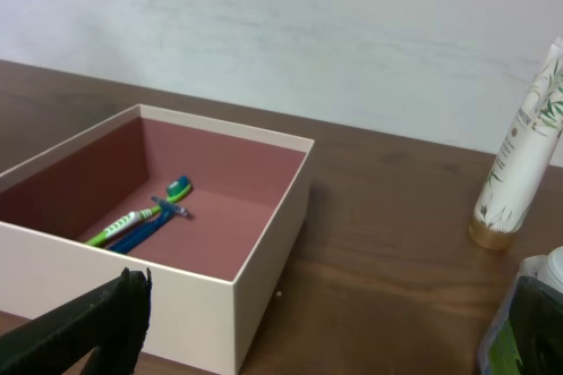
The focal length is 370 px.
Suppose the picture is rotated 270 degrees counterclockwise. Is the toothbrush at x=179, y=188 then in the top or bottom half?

Top.

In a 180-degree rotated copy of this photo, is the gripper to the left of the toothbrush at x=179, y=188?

Yes.

